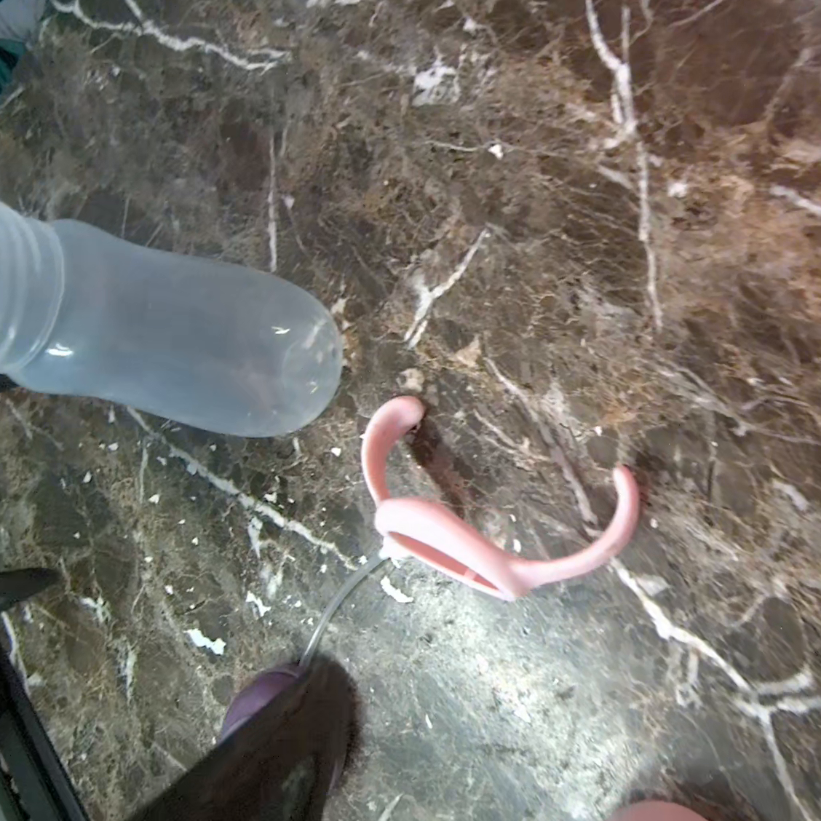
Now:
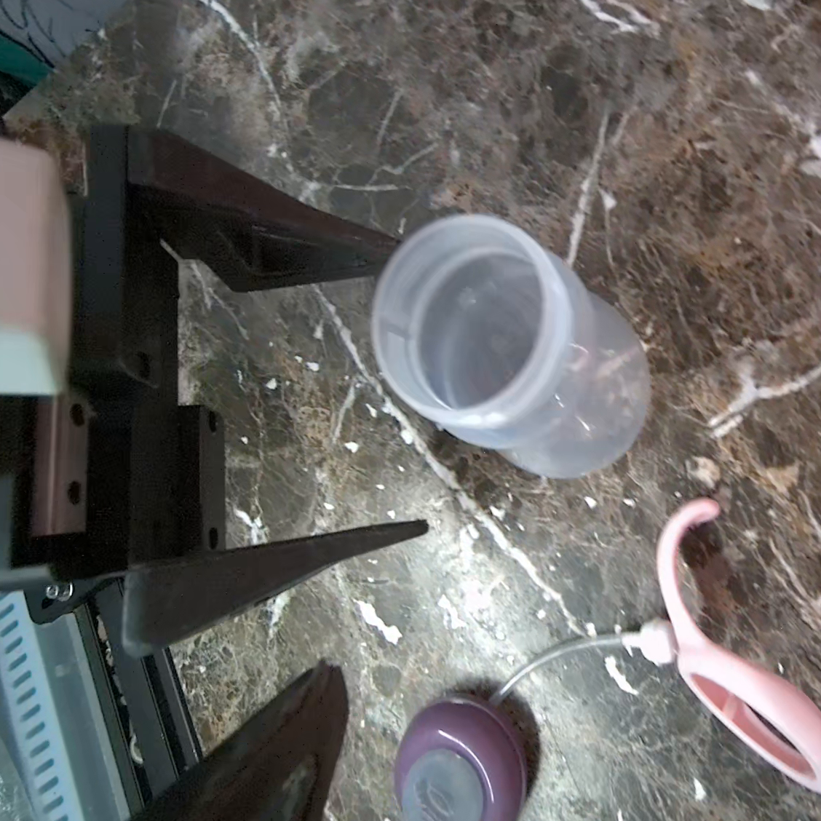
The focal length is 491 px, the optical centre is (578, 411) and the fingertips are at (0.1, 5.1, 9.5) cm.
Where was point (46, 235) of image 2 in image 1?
out of view
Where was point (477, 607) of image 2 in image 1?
[275, 588]
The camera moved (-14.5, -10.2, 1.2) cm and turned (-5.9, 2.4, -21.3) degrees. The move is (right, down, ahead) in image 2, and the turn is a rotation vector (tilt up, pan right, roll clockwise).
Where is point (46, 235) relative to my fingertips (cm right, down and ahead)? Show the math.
Same point in image 1: out of view, so can't triangulate
Depth: about 7.9 cm
Right of the camera = (x - centre x) * depth / focal length = (46 - 578) * 7.9 / 491 = -8.6 cm
Down from the camera = (y - centre y) * depth / focal length = (235 - 411) * 7.9 / 491 = -2.8 cm
Offset = (right, down, depth) - fingertips = (-8.6, -2.8, 7.9) - (0.1, 5.1, 9.5) = (-8.7, -7.9, -1.6) cm
Between the fingers? no
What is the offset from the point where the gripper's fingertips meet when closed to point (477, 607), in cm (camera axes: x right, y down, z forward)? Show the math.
Same point in image 1: (275, 588)
Lens distortion: small
Corrected for the turn = (275, 588) rotated by (5.9, -2.4, 21.3) degrees = (217, 413)
Parallax in x = 217 - 477 = -260 px
Pixels from centre = 217 - 578 = -361 px
Depth = (focal length * move right - pixels from centre * move ahead) / parallax = (491 * (-14.5) - (-361) * 1.2) / (-260) = (-7119.5 - (-433.2)) / (-260) = -6686.3 / (-260) = 25.7 cm
Right of the camera: about -5.3 cm
Down from the camera: about 9.6 cm
Offset = (right, down, depth) - fingertips = (-5.3, 9.6, 25.7) - (0.1, 5.1, 9.5) = (-5.4, 4.5, 16.2) cm
Between the fingers? no
